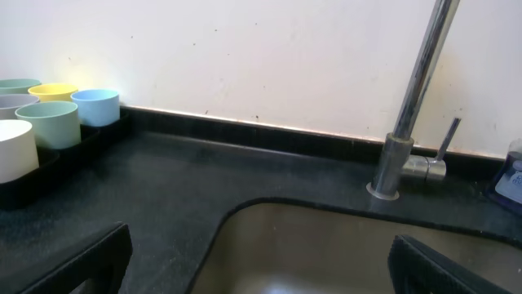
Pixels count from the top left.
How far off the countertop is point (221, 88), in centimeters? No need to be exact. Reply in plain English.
It's 10 cm up.

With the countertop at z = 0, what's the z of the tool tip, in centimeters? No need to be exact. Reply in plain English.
The tips are 17 cm up.

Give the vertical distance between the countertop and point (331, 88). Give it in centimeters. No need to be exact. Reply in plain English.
Its height is 12 cm.

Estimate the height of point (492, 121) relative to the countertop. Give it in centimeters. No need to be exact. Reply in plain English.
It's 10 cm up.

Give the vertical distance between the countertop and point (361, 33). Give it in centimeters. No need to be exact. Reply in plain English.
It's 21 cm up.

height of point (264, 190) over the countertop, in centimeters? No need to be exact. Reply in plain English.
It's 0 cm up.

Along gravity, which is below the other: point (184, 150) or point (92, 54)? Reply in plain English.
Point (184, 150) is lower.

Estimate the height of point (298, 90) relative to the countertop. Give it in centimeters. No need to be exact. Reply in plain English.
Its height is 11 cm.

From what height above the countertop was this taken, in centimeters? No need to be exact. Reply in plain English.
The camera is at 24 cm.

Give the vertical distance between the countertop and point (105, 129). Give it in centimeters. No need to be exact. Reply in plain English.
Its height is 4 cm.

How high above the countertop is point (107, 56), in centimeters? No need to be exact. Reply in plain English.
It's 14 cm up.

